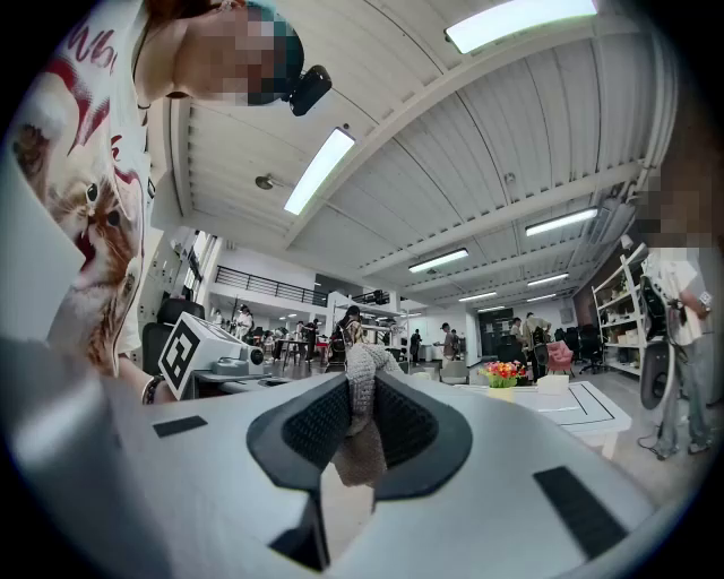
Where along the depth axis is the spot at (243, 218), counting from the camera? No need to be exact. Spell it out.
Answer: Two hundred fifty-two centimetres
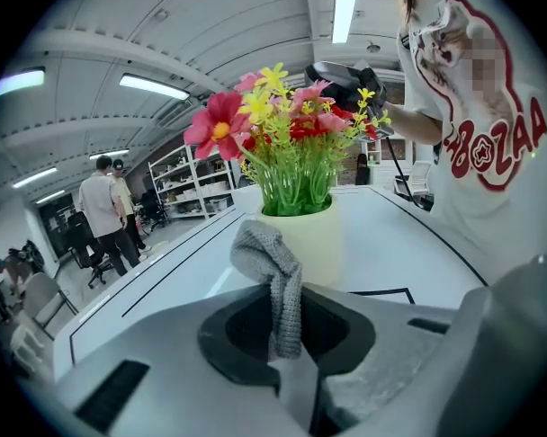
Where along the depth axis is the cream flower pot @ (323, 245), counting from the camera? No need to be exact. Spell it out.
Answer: Twelve centimetres
